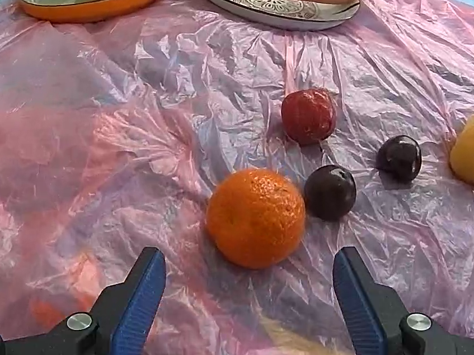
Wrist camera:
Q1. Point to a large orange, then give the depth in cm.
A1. [254, 217], 14.1 cm

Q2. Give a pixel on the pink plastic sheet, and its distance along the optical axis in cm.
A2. [77, 135], 16.8 cm

